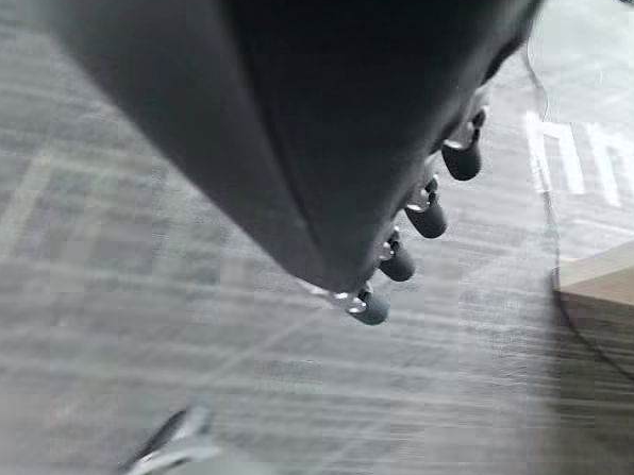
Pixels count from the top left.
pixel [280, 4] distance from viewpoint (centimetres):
5
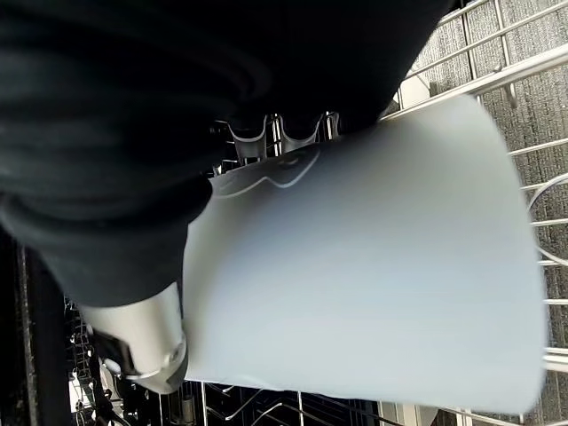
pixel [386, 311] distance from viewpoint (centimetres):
8
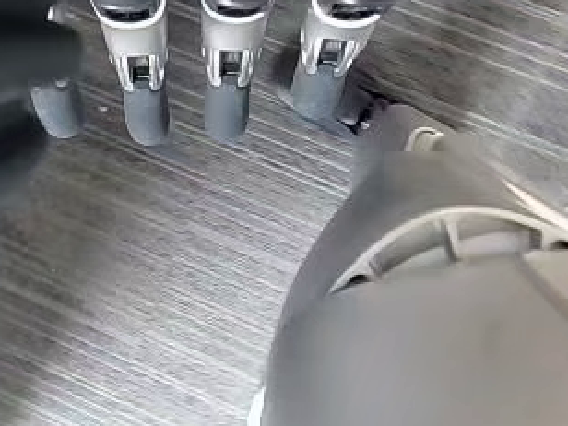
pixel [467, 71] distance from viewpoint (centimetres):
63
